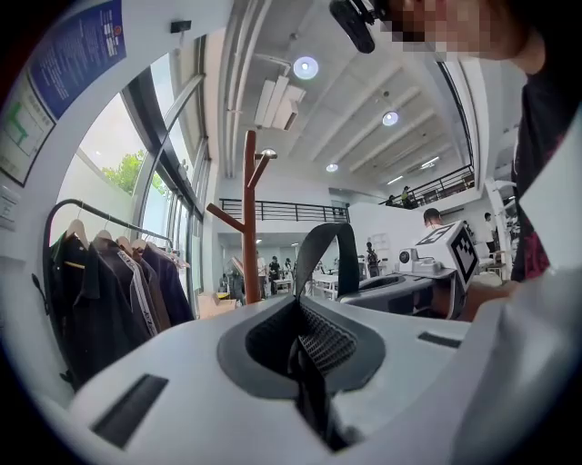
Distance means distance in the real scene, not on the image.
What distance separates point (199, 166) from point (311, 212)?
4509 millimetres

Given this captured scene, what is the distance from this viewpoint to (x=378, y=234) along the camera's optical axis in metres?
5.02

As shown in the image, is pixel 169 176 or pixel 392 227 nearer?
pixel 169 176

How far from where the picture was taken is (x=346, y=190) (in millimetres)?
6674

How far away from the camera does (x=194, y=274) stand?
2.59 meters

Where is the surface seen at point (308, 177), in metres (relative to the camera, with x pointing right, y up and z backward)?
(0.761, 2.489, -6.120)

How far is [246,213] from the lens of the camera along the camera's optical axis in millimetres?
301

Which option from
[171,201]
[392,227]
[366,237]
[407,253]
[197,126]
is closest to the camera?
[407,253]

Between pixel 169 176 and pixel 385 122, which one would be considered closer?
pixel 169 176

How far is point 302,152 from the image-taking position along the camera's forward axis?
5.49m

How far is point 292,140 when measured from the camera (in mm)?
4624

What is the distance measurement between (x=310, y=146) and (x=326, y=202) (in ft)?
8.49

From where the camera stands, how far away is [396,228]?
4.46 m

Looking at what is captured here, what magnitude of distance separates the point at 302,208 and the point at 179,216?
466.7cm

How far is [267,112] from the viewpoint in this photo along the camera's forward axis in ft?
10.08

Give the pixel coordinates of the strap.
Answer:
[329, 238]

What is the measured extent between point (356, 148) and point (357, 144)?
0.21 meters

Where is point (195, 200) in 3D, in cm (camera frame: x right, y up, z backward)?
(-207.2, 66.0, -256.5)
